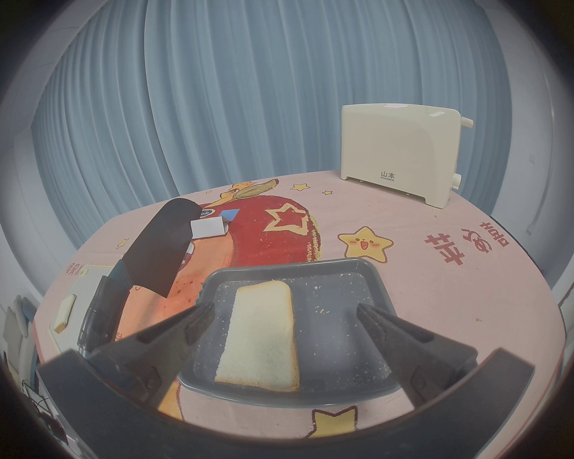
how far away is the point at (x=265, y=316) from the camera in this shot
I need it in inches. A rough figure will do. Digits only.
4

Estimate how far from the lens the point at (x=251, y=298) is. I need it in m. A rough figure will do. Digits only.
0.12

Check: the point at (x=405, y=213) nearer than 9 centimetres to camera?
Nope.

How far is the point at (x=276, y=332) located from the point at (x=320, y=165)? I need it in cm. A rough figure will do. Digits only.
91

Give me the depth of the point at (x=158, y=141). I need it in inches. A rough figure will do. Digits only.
28

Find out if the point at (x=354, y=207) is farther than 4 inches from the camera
Yep.

